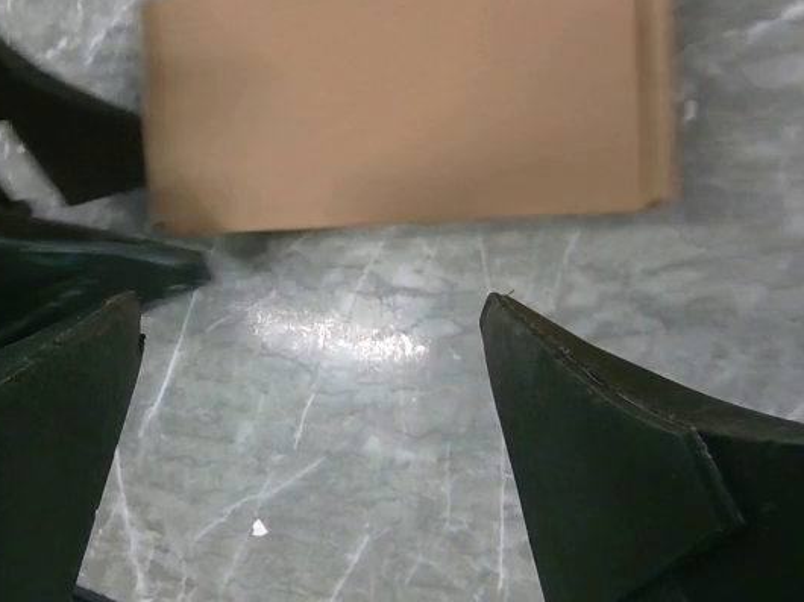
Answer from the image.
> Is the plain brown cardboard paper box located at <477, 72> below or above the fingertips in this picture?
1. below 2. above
2
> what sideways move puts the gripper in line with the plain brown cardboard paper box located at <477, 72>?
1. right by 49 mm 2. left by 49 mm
1
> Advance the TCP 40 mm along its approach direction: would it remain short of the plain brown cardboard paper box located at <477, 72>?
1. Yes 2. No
1
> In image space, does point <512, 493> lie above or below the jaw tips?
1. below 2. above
1
